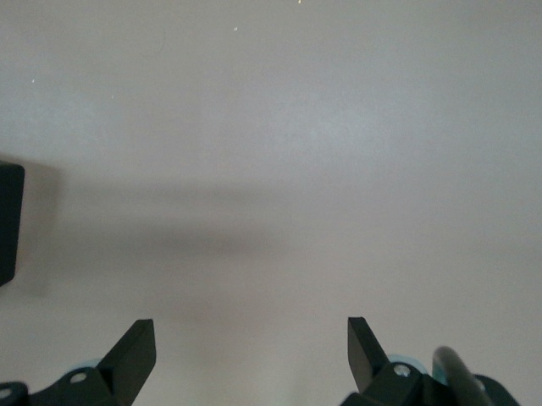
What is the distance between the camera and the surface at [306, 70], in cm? 55.2 cm.
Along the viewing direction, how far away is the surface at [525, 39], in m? 0.537 m.
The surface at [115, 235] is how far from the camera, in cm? 60.4 cm.
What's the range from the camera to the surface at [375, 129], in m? 0.564 m.
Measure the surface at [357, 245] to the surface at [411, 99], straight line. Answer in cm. 27.0 cm.
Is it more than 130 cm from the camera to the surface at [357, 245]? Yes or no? No.
